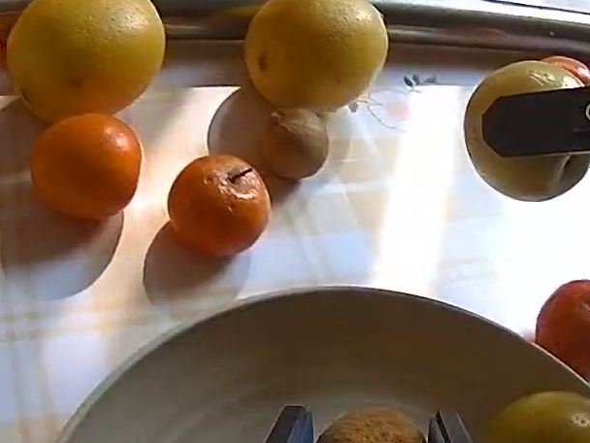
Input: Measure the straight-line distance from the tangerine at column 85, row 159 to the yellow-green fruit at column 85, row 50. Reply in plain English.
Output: Somewhere around 4.2 centimeters.
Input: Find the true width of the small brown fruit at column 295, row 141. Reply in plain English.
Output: Around 2.6 centimeters across.
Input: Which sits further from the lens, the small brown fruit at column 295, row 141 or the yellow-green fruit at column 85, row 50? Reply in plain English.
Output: It would be the small brown fruit.
